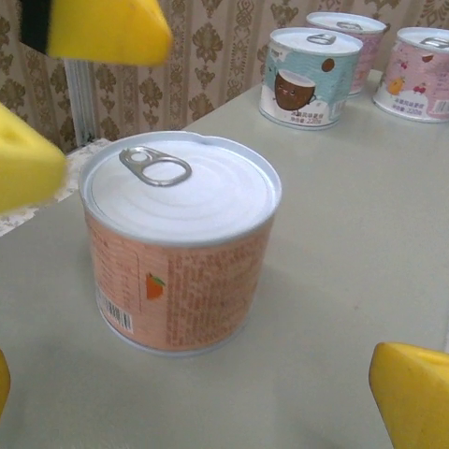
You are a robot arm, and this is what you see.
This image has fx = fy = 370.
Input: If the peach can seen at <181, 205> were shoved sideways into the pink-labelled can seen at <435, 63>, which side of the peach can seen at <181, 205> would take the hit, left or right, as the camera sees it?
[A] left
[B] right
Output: B
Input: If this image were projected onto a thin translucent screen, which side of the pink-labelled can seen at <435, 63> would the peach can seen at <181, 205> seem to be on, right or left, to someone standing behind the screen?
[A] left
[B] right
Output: B
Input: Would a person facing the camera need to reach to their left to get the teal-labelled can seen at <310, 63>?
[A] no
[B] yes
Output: B
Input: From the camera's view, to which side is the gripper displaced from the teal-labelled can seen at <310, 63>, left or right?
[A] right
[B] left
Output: B
